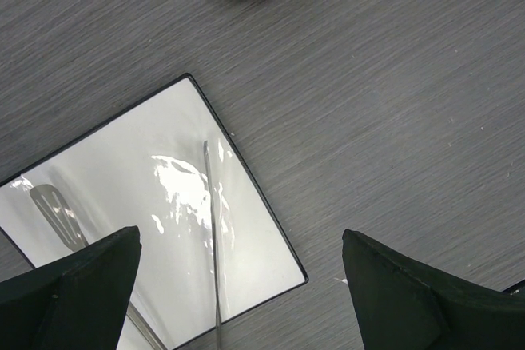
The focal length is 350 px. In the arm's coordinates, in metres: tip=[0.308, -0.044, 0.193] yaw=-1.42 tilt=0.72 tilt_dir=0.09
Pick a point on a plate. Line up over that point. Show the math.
Plate: pixel (255, 240)
Spot straight below the gripper: (233, 186)
Gap right in the picture ≈ 0.020 m
Gap up in the picture ≈ -0.050 m
Picture right, in the arm's axes = (cos(yaw), sin(yaw)) = (cos(-1.42), sin(-1.42)) = (0.150, -0.989)
Picture up, in the arm's axes = (-sin(yaw), cos(yaw)) = (0.989, 0.150)
Move = gap right * picture right + gap up * picture up = 0.020 * (0.150, -0.989) + (-0.050) * (0.989, 0.150) = (-0.046, -0.027) m
New position = tip + move = (0.308, -0.044) + (-0.046, -0.027) = (0.262, -0.071) m
Distance to move = sqrt((-0.046)^2 + (-0.027)^2) = 0.053 m
Lined up to begin with (within 0.02 m)? 0.053 >= 0.02, so no
